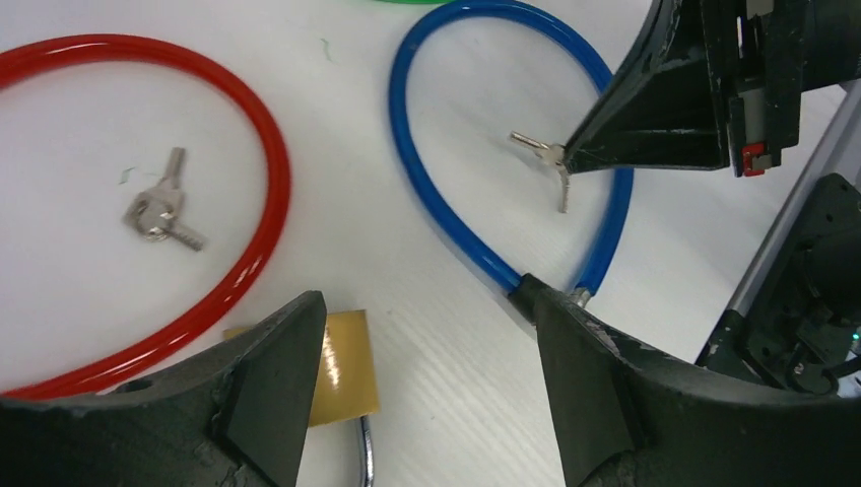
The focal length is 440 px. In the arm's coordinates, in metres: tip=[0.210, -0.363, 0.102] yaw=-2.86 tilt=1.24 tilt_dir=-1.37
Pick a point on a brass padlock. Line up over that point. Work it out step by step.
Brass padlock: at (345, 370)
Going straight down, the gripper lands at: (390, 337)
Gap right in the picture ~ -0.024 m
Gap up in the picture ~ -0.018 m
Picture right, in the arm's axes = (cos(yaw), sin(yaw)) = (cos(-2.86), sin(-2.86)) = (-0.961, -0.278)
Picture up, in the arm's axes = (-sin(yaw), cos(yaw)) = (0.278, -0.961)
Move = gap right * picture right + gap up * picture up = -0.024 * (-0.961, -0.278) + (-0.018) * (0.278, -0.961) = (0.018, 0.024) m
Goal = tip + move = (0.210, -0.363) + (0.018, 0.024) = (0.228, -0.339) m
Length of the move = sqrt(0.018**2 + 0.024**2) = 0.030 m
Lined up to begin with (within 0.02 m)? 0.030 >= 0.02, so no
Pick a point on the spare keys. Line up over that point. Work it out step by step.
Spare keys: at (158, 208)
Going straight down, the gripper lands at: (390, 337)
Gap right in the picture ~ -0.119 m
Gap up in the picture ~ 0.058 m
Picture right, in the arm's axes = (cos(yaw), sin(yaw)) = (cos(-2.86), sin(-2.86)) = (-0.961, -0.278)
Picture up, in the arm's axes = (-sin(yaw), cos(yaw)) = (0.278, -0.961)
Move = gap right * picture right + gap up * picture up = -0.119 * (-0.961, -0.278) + 0.058 * (0.278, -0.961) = (0.130, -0.023) m
Goal = tip + move = (0.210, -0.363) + (0.130, -0.023) = (0.340, -0.386) m
Length of the move = sqrt(0.130**2 + (-0.023)**2) = 0.132 m
Lined up to begin with (within 0.02 m)? 0.132 >= 0.02, so no
